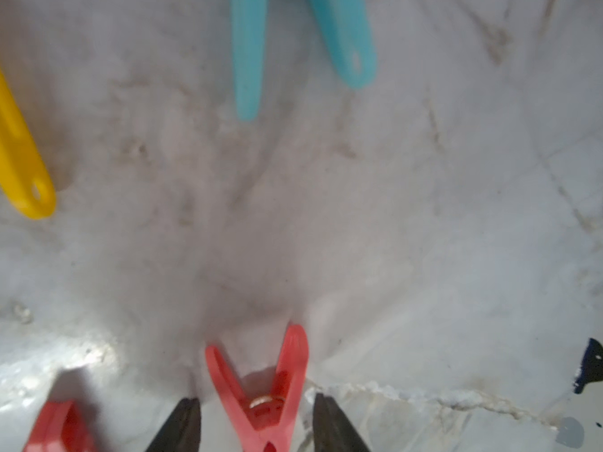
- greater camera distance (pixel (37, 137), the red clothespin seen at (261, 421)): the red clothespin seen at (261, 421)
- pixel (109, 376)-pixel (501, 146) closer to camera: pixel (109, 376)
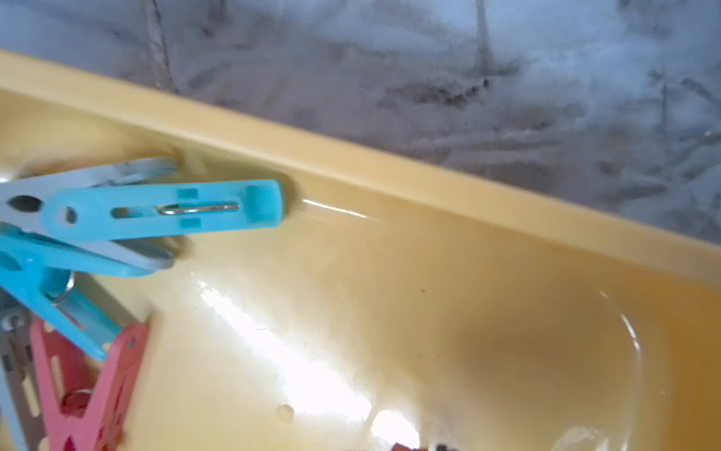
- greater camera distance (pixel (605, 143), pixel (291, 433)): pixel (291, 433)
